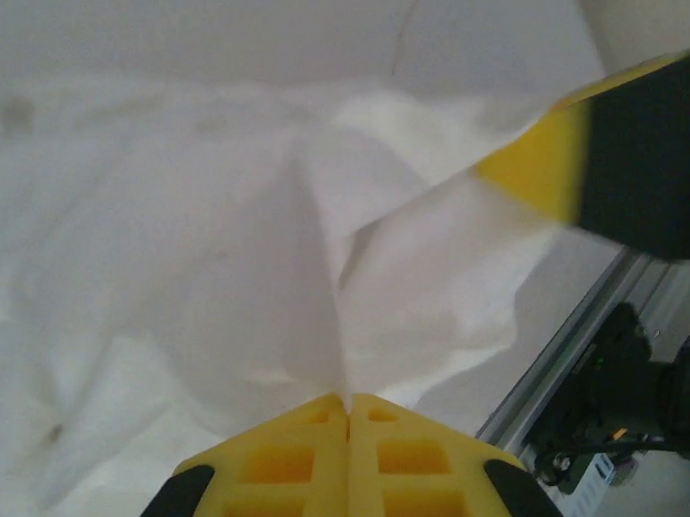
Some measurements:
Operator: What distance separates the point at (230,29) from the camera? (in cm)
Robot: The point at (230,29) sits about 25.7 cm away.
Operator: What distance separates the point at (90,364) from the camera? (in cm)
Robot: The point at (90,364) sits about 19.5 cm away.
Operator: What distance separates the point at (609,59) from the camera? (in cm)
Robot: The point at (609,59) sits about 52.9 cm away.
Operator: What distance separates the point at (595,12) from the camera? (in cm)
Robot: The point at (595,12) sits about 51.2 cm away.
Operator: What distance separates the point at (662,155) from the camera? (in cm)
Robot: The point at (662,155) sits about 11.7 cm away.
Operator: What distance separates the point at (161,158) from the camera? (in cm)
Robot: The point at (161,158) sits about 22.2 cm away.
